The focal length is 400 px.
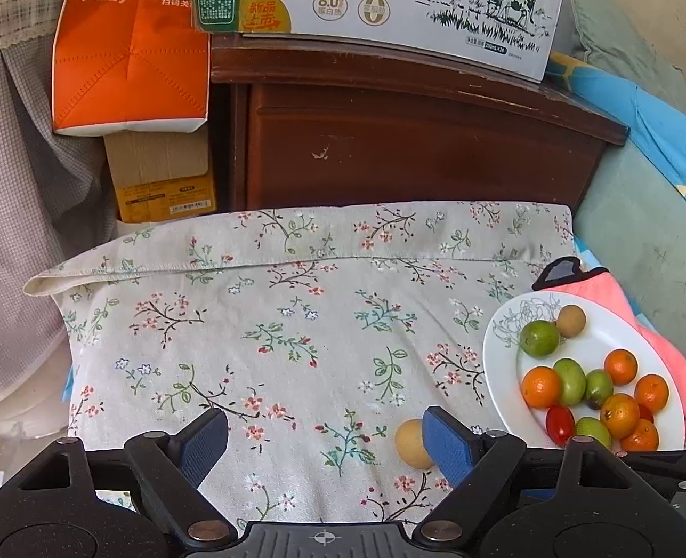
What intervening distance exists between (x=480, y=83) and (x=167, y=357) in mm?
338

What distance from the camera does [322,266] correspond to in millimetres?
343

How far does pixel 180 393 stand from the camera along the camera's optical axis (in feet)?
0.734

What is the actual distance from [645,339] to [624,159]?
0.824 feet

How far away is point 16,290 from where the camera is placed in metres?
0.338

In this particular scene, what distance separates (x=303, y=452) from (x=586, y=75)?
0.598 meters

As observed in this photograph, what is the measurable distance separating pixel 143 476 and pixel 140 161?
0.421 meters

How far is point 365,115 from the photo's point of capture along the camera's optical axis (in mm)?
324

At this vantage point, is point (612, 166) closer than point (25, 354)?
No

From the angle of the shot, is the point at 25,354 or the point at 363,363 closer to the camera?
the point at 363,363

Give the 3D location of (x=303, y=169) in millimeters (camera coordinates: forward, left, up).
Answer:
(345, 34, 98)

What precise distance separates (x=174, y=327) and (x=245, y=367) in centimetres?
6.4

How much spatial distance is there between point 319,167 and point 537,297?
22.6cm

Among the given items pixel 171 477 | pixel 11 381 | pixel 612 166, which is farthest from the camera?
pixel 612 166

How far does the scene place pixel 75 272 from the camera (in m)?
0.273

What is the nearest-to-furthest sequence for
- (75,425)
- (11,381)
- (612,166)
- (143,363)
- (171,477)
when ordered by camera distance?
(171,477) → (75,425) → (143,363) → (11,381) → (612,166)

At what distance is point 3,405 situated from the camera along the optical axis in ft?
1.281

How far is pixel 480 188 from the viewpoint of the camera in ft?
1.344

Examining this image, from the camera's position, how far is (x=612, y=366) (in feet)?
0.856

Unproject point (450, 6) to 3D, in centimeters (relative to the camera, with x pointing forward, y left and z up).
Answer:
(31.3, -10.6, 27.0)

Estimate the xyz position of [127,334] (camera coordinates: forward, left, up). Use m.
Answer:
(0.251, 0.152, -0.036)

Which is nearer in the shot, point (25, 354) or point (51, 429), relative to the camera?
point (25, 354)

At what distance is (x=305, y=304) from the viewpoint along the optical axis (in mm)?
302
